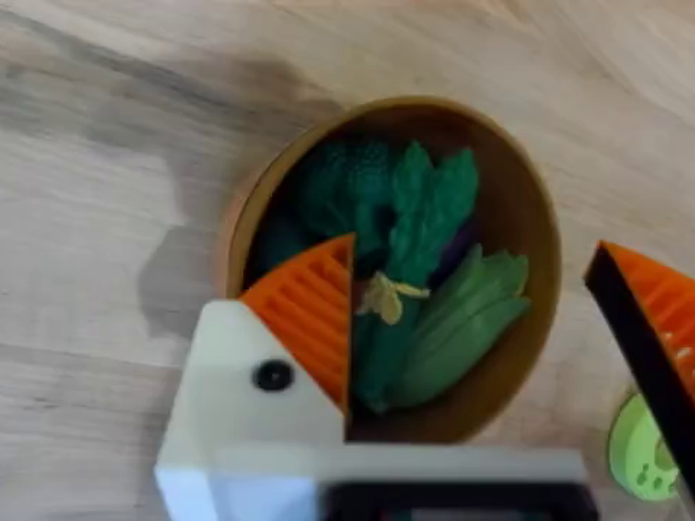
The bucket @ <532, 203> lies at roughly 22.7 cm from the camera.
The image puts the spot at pixel <420, 361> at a depth of 22.7 cm.
The segment joining the bucket @ <532, 203> and the spot at pixel <96, 385> has a length of 21.6 cm.
The z-distance from the camera to the spot at pixel <629, 212> is 38.1 cm.
The image puts the spot at pixel <513, 377> at a depth of 22.8 cm.
